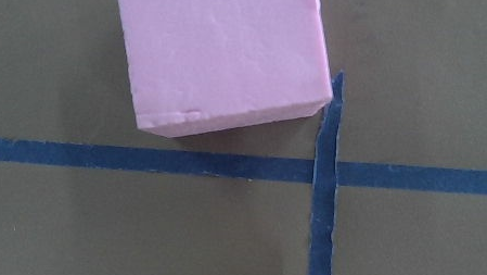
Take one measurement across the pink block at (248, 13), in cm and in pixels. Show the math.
Physical size ≈ 5.8 cm
Endpoints: (124, 32), (319, 3)
Size in the image = sqrt((319 - 124)^2 + (32 - 3)^2) = 197 px
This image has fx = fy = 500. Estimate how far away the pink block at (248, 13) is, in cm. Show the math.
Distance = focal length * physical size / size in the image = 500 * 5.8 / 197 = 14.7 cm
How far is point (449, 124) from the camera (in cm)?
20.1
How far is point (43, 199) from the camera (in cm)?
20.9
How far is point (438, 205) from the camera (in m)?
0.200
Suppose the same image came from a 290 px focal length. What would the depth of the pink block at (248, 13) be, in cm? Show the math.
Distance = focal length * physical size / size in the image = 290 * 5.8 / 197 = 8.5 cm
